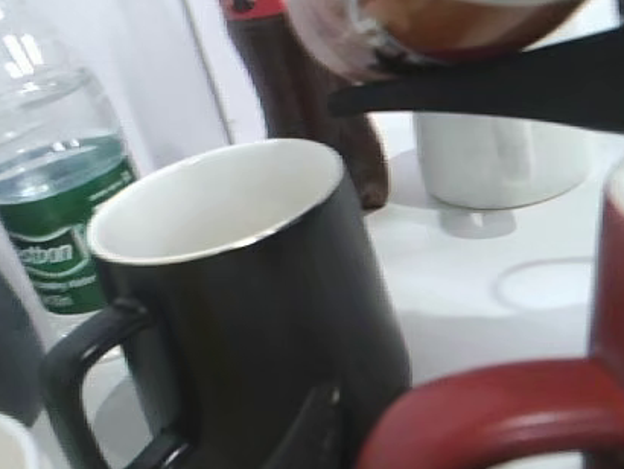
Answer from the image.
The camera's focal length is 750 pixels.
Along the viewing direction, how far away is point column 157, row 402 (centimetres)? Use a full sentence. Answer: The range from the camera to point column 157, row 402 is 19 cm.
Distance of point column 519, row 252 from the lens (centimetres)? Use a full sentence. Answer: Measured from the camera, point column 519, row 252 is 27 cm away.
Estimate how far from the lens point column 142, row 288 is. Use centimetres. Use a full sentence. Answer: In this image, the depth of point column 142, row 288 is roughly 18 cm.
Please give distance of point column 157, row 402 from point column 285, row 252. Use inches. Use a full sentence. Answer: Point column 157, row 402 and point column 285, row 252 are 2 in apart.
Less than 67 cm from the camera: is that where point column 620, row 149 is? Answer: Yep.
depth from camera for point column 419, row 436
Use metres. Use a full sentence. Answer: Point column 419, row 436 sits 0.08 m from the camera.
